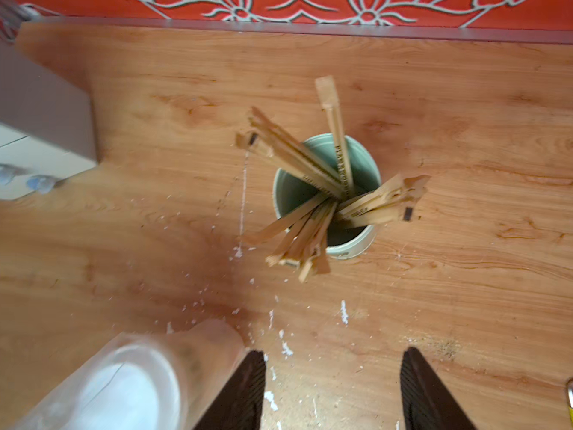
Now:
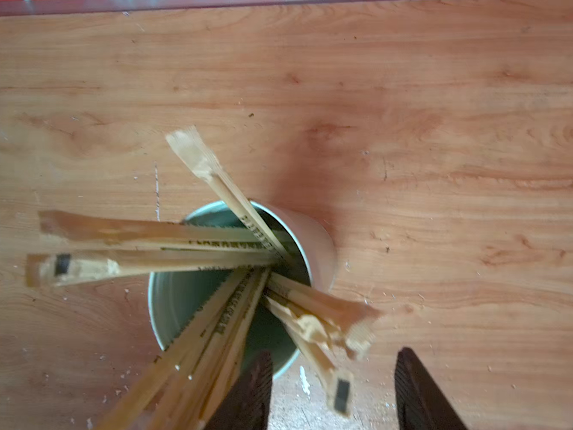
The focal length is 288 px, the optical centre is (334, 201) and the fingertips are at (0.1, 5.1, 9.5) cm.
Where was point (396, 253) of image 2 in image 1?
[426, 221]
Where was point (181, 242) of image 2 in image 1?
[299, 154]
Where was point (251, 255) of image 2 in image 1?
[331, 185]
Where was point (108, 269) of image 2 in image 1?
[268, 152]
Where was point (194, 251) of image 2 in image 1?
[304, 165]
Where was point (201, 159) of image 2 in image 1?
[329, 97]
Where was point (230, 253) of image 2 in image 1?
[320, 177]
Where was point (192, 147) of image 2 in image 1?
[327, 88]
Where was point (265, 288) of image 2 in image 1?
[337, 208]
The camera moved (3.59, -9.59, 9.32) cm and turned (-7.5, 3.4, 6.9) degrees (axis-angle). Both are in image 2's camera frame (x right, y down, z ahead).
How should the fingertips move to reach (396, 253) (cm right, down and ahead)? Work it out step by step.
Match in image 1: (426, 221)
Lens distortion: small
Corrected for the turn = (426, 221) rotated by (7.5, -3.4, -6.9) degrees = (407, 173)
Disparity in y = 173 - 253 = -80 px
Pixels from centre = 173 - 201 = -28 px
Depth = (focal length * move down - pixels from centre * move ahead) / disparity = (288 * (-9.59) - (-28) * 9.32) / (-80) = (-2761.92 - (-260.96)) / (-80) = -2500.96 / (-80) = 31.3 cm
Right of the camera: about 6.7 cm
Down from the camera: about 5.3 cm
Offset = (right, down, depth) - fingertips = (6.7, 5.3, 31.3) - (0.1, 5.1, 9.5) = (6.6, 0.2, 21.8) cm
Would the fingertips close on that exact spot? no
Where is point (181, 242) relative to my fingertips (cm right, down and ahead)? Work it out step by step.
Match in image 1: (299, 154)
Lens distortion: small
Corrected for the turn = (299, 154) rotated by (7.5, -3.4, -6.9) degrees = (272, 119)
Disparity in y = 119 - 242 = -123 px
Pixels from centre = 119 - 201 = -82 px
Depth = (focal length * move down - pixels from centre * move ahead) / disparity = (288 * (-9.59) - (-82) * 9.32) / (-123) = (-2761.92 - (-764.24)) / (-123) = -1997.68 / (-123) = 16.2 cm
Right of the camera = (x - centre x) * depth / focal length = (181 - 334) * 16.2 / 288 = -8.6 cm
Down from the camera = (y - centre y) * depth / focal length = (242 - 201) * 16.2 / 288 = 2.3 cm
Offset = (right, down, depth) - fingertips = (-8.6, 2.3, 16.2) - (0.1, 5.1, 9.5) = (-8.7, -2.8, 6.7) cm
Would the fingertips close on that exact spot? no
